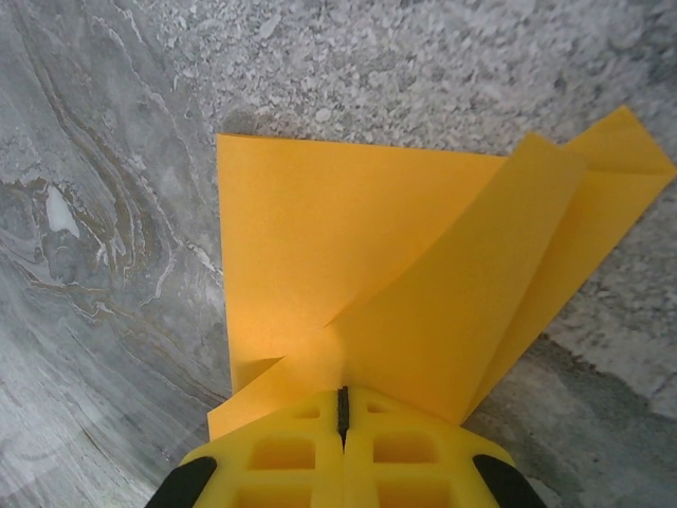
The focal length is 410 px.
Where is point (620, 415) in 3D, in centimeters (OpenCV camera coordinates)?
(4.4, 2.5, 6.5)

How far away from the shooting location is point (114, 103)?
113mm

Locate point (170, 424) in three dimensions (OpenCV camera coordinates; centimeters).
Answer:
(-6.1, 6.1, 14.7)

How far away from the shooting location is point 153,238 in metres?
0.120

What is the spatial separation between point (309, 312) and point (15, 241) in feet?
0.525

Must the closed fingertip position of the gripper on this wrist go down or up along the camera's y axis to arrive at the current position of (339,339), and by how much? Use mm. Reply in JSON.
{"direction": "up", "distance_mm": 17}

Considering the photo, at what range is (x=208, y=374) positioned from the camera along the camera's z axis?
124 mm

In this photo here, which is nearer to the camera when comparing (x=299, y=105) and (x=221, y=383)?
(x=299, y=105)

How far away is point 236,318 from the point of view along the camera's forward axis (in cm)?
10.7

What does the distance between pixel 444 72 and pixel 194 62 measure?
0.059m

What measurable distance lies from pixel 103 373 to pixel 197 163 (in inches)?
4.46

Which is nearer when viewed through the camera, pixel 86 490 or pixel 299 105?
pixel 299 105

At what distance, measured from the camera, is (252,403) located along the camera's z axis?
0.374ft

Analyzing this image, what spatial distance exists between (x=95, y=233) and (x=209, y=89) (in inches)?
2.98

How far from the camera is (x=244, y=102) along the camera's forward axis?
0.289 feet

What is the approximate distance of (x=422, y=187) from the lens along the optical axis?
7.0cm

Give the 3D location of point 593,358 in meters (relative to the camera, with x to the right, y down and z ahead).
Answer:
(0.040, 0.016, 0.064)

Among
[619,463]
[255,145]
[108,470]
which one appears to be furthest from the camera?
[108,470]

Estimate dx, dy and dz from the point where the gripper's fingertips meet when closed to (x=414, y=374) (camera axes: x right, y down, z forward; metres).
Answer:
(0.013, -0.012, -0.013)

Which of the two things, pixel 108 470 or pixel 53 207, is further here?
pixel 108 470

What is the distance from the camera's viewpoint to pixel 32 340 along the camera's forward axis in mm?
200

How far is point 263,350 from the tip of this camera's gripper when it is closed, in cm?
2.6

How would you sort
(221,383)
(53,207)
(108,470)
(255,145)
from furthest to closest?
(108,470), (53,207), (221,383), (255,145)

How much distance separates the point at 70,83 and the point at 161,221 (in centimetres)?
5.2

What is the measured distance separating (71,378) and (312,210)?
0.552 feet

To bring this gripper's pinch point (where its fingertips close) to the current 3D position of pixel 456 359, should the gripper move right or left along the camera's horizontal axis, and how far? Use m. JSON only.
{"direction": "right", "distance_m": 0.020}

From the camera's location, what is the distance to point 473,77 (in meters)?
0.063
